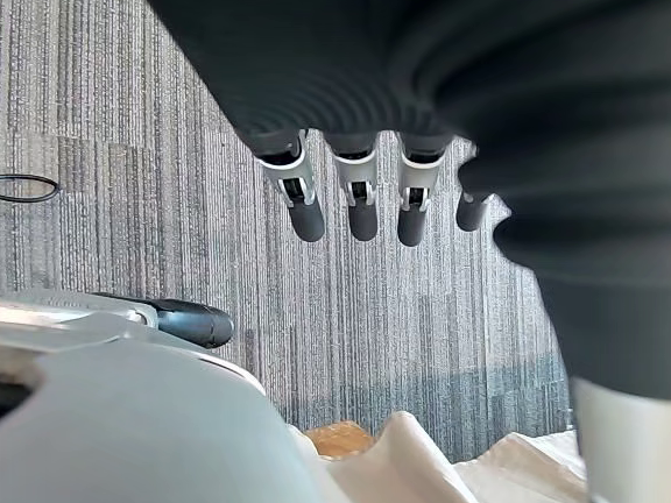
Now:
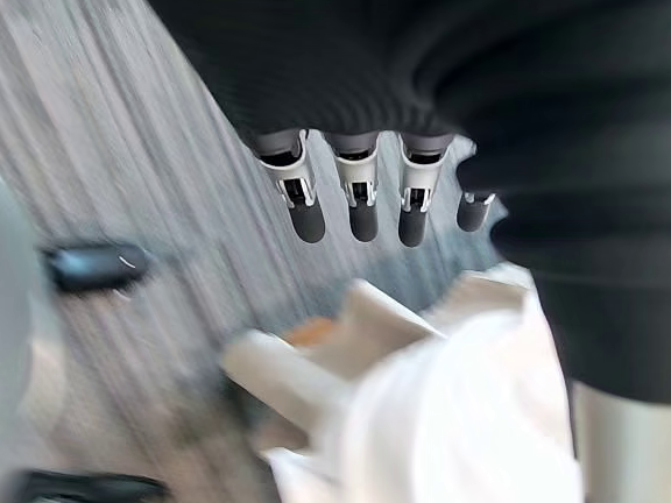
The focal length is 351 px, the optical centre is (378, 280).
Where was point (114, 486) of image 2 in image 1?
out of view
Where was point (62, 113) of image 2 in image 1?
[200, 176]
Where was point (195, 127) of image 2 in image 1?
hidden
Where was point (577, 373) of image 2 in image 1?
on the gripper
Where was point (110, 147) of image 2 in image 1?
[226, 212]
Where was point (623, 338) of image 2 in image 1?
on the gripper
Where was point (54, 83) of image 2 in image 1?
[204, 152]
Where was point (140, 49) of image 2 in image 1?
hidden
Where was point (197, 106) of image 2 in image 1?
hidden
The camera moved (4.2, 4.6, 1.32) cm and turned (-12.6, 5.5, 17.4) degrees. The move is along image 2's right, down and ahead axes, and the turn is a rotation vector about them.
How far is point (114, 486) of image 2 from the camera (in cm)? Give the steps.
Match in image 1: out of view, so can't triangulate
Depth ≈ 47.9 cm
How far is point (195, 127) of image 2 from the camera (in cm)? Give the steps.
Match in image 1: hidden, so can't triangulate
Depth ≈ 53.6 cm
